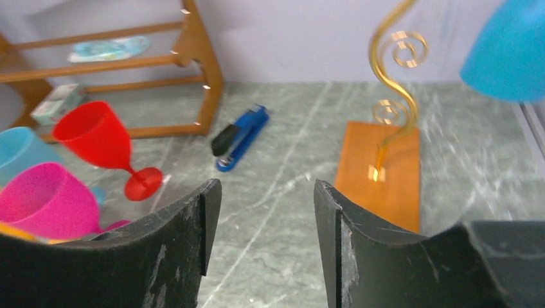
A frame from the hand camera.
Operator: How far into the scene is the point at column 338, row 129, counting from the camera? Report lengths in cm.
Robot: 52.5 centimeters
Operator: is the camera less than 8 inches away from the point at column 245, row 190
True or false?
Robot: False
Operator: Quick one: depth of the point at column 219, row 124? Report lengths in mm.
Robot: 588 millimeters
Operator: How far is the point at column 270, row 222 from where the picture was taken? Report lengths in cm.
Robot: 42.7 centimeters
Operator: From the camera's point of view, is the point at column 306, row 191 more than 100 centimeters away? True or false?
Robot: False
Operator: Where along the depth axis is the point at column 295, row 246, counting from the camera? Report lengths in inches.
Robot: 15.6 inches
